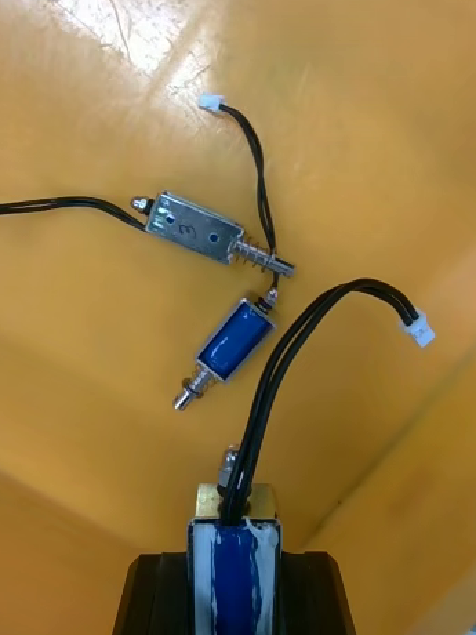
Is the surface at (226,541) farther from the camera than the surface at (294,232), or is it the other way around?
a: the surface at (226,541) b: the surface at (294,232)
b
Is the surface at (411,496) farther from the camera than the surface at (199,616), or is it the other way around?
a: the surface at (411,496) b: the surface at (199,616)
a
Is the surface at (312,291) farther from the camera than the surface at (215,21), or is it the other way around?
a: the surface at (215,21) b: the surface at (312,291)
b
What depth would a depth sensor at the camera report for the surface at (449,492)?
a: 25.7 cm b: 51.1 cm c: 18.2 cm d: 36.2 cm
c
